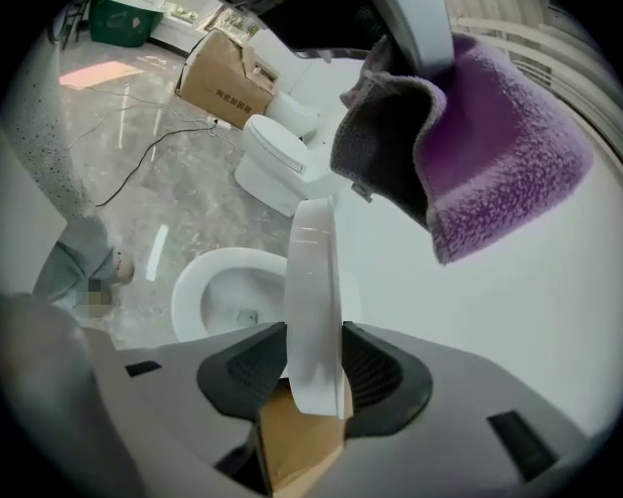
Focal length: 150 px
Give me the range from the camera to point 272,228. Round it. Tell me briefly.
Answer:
I'd say 113 cm.
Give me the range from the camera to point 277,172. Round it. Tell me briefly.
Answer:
It's 90 cm away.
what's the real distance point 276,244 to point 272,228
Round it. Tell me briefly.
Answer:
Around 13 cm, point to point.
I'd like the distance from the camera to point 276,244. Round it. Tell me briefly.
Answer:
Around 111 cm.
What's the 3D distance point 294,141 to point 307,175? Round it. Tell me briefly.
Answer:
Around 27 cm.
